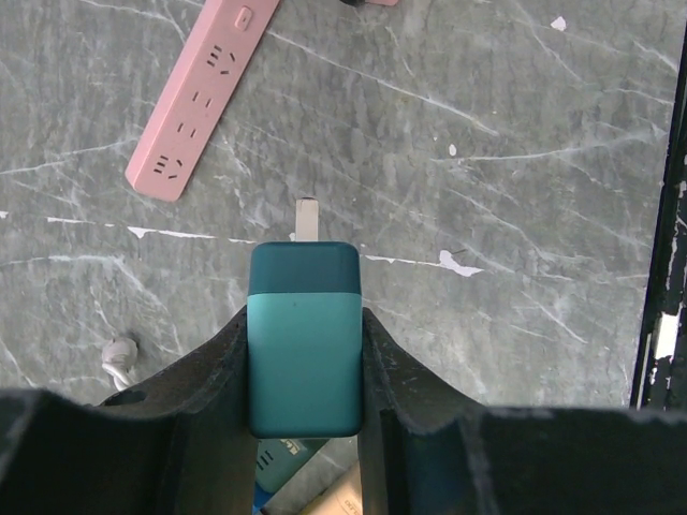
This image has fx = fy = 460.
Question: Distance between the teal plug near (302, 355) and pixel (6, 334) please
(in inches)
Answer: 21.5

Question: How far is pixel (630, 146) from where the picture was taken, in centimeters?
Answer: 30.2

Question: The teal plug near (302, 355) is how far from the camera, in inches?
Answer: 4.1

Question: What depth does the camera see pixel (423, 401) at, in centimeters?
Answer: 7.6

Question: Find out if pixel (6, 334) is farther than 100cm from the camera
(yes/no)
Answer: No

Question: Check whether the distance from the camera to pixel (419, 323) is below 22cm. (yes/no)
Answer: No

